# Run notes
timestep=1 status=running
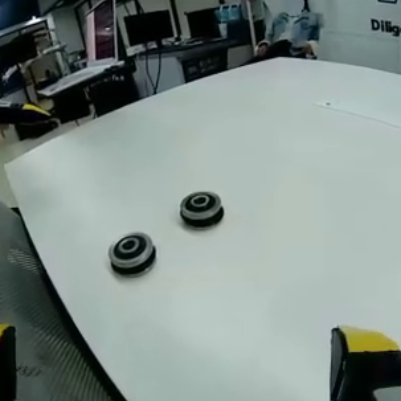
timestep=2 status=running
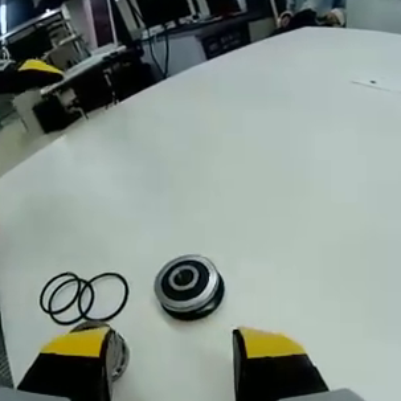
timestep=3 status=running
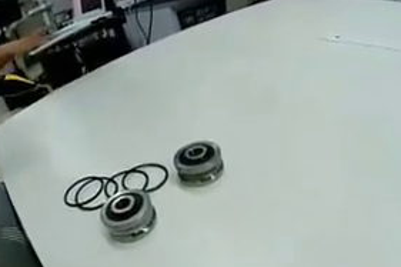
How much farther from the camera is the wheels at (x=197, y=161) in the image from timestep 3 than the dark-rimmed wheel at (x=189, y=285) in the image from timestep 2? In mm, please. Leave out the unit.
85
